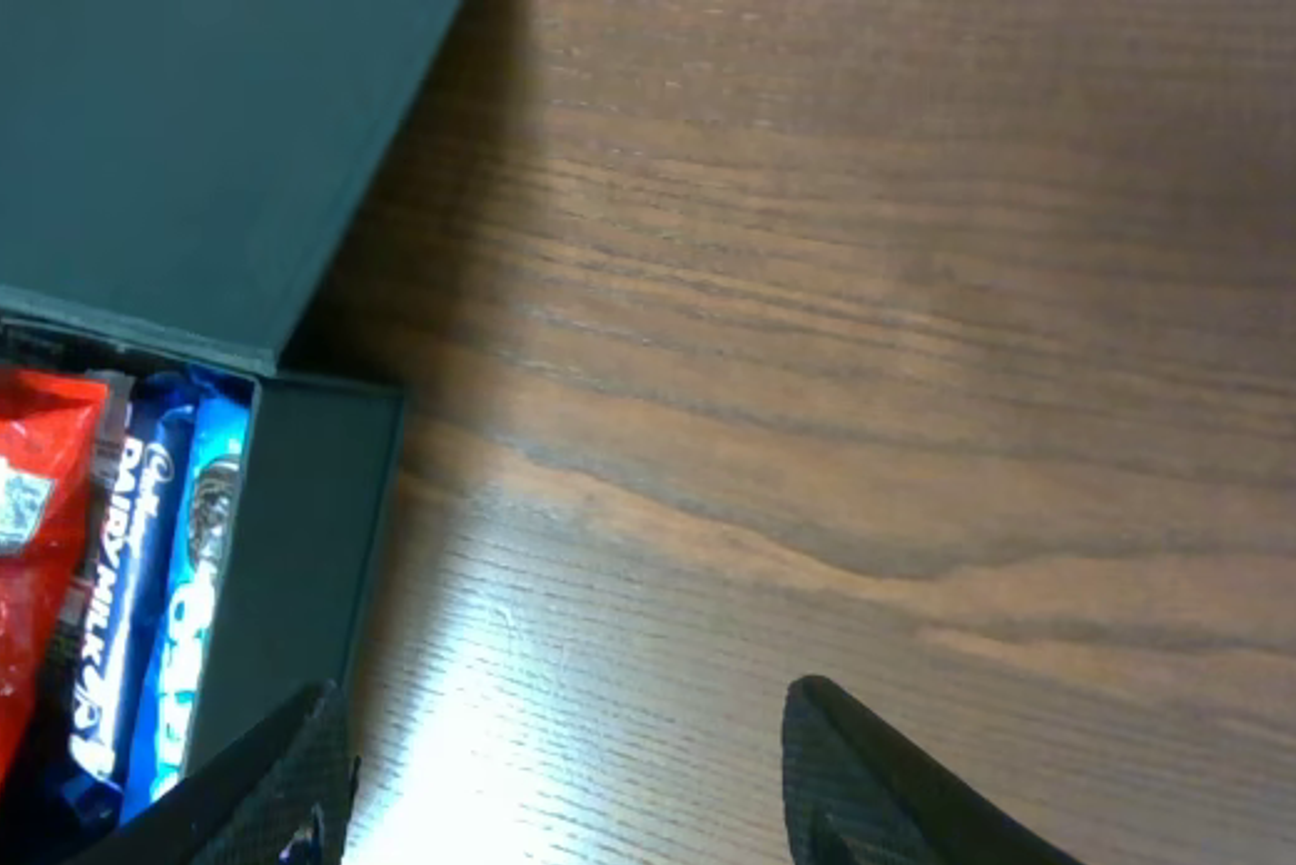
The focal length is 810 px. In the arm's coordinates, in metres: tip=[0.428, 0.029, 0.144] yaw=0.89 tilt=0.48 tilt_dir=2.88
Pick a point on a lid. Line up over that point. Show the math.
Lid: pixel (90, 163)
Spot straight below the gripper: (663, 563)
Gap right in the image ≈ -0.150 m
Gap up in the image ≈ 0.110 m
Image right, in the arm's axes = (cos(yaw), sin(yaw)) = (cos(0.89), sin(0.89)) = (0.629, 0.777)
Image up, in the arm's axes = (-sin(yaw), cos(yaw)) = (-0.777, 0.629)
Move = gap right × image right + gap up × image up = -0.150 × (0.629, 0.777) + 0.110 × (-0.777, 0.629) = (-0.180, -0.047) m
Goal = tip + move = (0.428, 0.029) + (-0.180, -0.047) = (0.248, -0.018) m
Distance to move = √((-0.180)² + (-0.047)²) = 0.186 m
Lined up to begin with (within 0.02 m)? 0.186 ≥ 0.02, so no
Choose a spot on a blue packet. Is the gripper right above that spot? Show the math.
Blue packet: pixel (150, 484)
Spot straight below the gripper: (663, 563)
Gap right in the image ≈ -0.151 m
Gap up in the image ≈ 0.023 m
Image right, in the arm's axes = (cos(yaw), sin(yaw)) = (cos(0.89), sin(0.89)) = (0.629, 0.777)
Image up, in the arm's axes = (-sin(yaw), cos(yaw)) = (-0.777, 0.629)
Move = gap right × image right + gap up × image up = -0.151 × (0.629, 0.777) + 0.023 × (-0.777, 0.629) = (-0.113, -0.103) m
Goal = tip + move = (0.428, 0.029) + (-0.113, -0.103) = (0.315, -0.074) m
Distance to move = √((-0.113)² + (-0.103)²) = 0.153 m
Lined up (within 0.02 m)? 0.153 ≥ 0.02, so no
